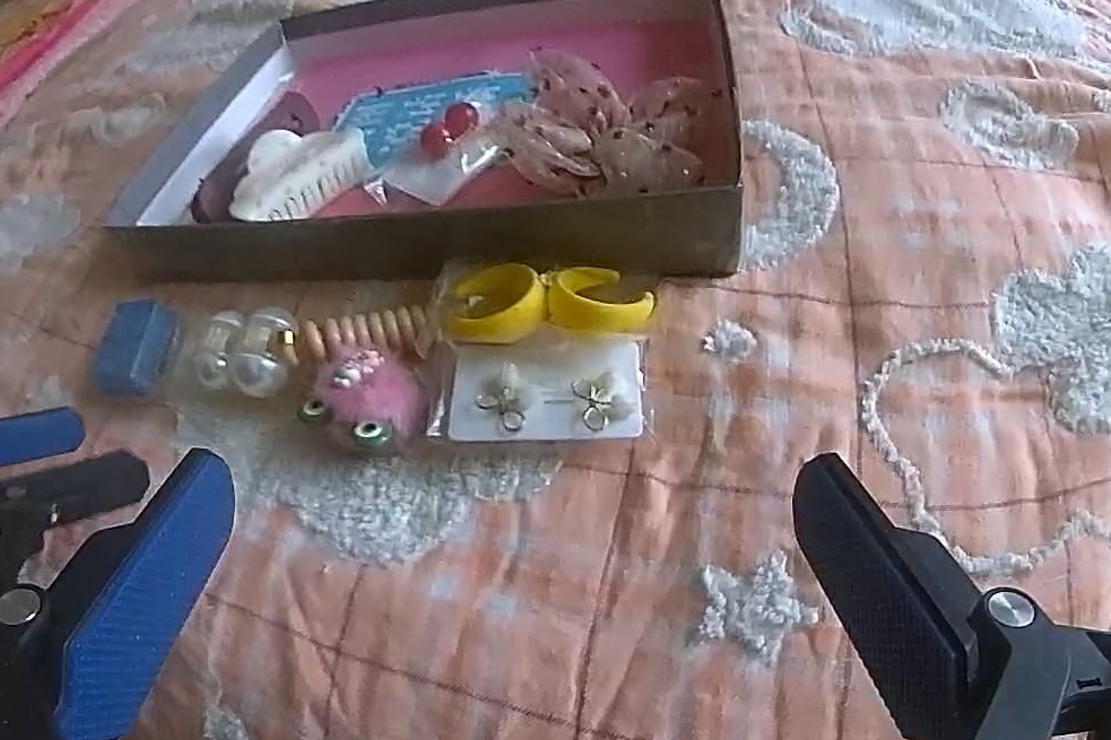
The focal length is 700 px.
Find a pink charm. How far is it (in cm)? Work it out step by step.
Location: (364, 401)
Endpoints: (317, 376), (419, 427)
Span in pixels = sqrt((419 - 317)^2 + (427 - 376)^2) = 114 px
Real span ≈ 4.0 cm
Depth = focal length * real span / span in pixels = 700 * 4.0 / 114 = 24.6 cm
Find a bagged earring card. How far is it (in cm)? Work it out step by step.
Location: (565, 391)
Endpoints: (447, 394), (643, 386)
Span in pixels = sqrt((643 - 447)^2 + (394 - 386)^2) = 196 px
Real span ≈ 6.7 cm
Depth = focal length * real span / span in pixels = 700 * 6.7 / 196 = 23.9 cm
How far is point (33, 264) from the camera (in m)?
0.368
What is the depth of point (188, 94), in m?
0.481
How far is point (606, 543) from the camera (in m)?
0.198
